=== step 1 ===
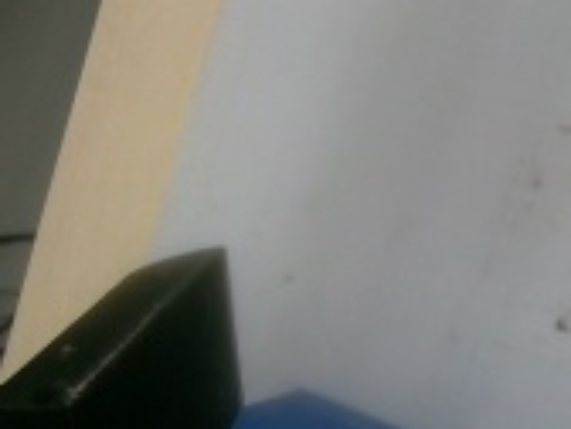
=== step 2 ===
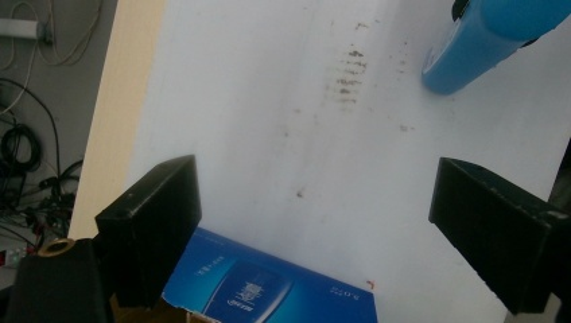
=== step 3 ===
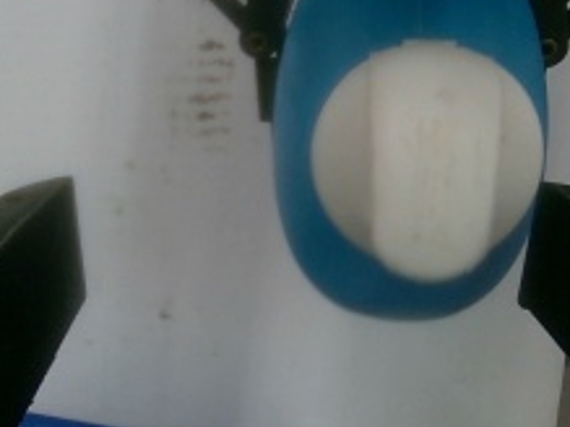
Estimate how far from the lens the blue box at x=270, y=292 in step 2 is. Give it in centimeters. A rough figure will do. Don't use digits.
Twenty-eight centimetres.
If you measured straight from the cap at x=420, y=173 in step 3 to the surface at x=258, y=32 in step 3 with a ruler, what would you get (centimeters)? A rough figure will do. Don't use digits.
Seven centimetres.
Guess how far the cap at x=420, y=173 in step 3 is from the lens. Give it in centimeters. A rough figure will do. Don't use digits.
Seven centimetres.
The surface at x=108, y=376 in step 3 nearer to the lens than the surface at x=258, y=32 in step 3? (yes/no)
No.
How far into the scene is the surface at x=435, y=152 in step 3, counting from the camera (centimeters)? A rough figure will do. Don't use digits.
Seven centimetres.
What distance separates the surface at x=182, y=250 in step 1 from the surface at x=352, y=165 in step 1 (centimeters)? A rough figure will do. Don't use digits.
Twelve centimetres.
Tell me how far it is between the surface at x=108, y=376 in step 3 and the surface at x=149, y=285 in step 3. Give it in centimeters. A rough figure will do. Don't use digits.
Seven centimetres.
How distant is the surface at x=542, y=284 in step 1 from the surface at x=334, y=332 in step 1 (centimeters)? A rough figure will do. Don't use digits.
Twelve centimetres.
